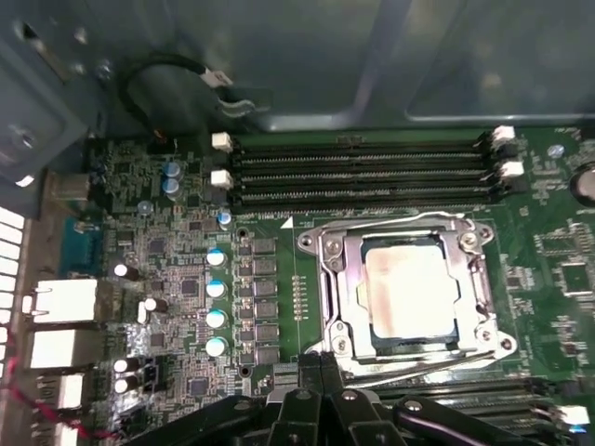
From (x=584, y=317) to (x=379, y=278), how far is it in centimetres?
10.8

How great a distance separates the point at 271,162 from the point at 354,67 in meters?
0.063

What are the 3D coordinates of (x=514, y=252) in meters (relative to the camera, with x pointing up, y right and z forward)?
(-0.013, 0.115, 0.192)

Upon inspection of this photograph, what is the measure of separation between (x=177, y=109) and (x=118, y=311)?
101 mm

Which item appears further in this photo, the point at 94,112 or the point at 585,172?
the point at 585,172

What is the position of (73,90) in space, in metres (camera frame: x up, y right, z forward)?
(0.051, -0.083, 0.136)

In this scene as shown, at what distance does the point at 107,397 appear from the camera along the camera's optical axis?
16.3cm

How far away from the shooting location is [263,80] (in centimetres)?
16.9

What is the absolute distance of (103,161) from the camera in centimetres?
19.5

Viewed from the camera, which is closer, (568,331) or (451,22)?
(451,22)

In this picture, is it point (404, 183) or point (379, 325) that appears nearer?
point (379, 325)

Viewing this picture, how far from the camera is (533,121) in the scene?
0.210 meters

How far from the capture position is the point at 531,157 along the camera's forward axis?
20.8cm

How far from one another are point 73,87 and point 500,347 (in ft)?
0.708

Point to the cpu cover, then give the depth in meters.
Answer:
(337,280), 0.178 meters

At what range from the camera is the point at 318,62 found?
159 millimetres

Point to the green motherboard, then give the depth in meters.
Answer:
(178, 269), 0.181 meters

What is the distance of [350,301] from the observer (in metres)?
0.175

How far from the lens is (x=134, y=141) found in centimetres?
19.9
